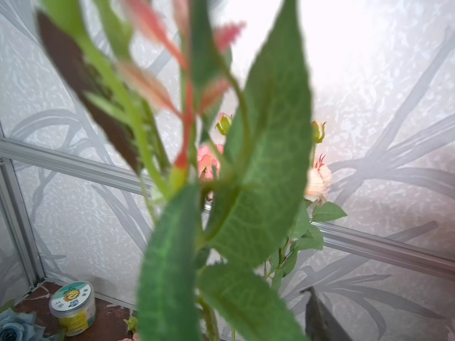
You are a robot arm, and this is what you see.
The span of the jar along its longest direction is 116mm.
